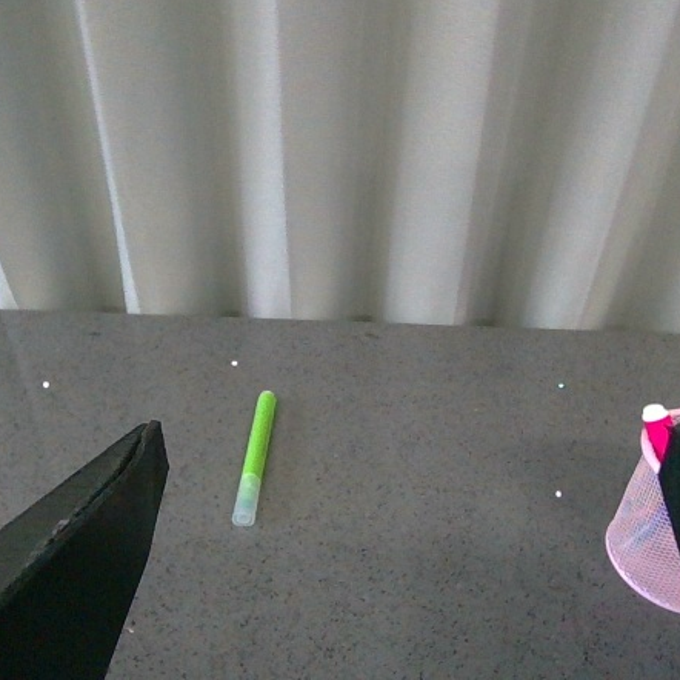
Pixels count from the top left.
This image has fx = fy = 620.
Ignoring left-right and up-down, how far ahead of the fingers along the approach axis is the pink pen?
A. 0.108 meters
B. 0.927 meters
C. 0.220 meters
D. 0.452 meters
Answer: C
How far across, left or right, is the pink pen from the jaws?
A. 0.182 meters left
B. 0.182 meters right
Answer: B
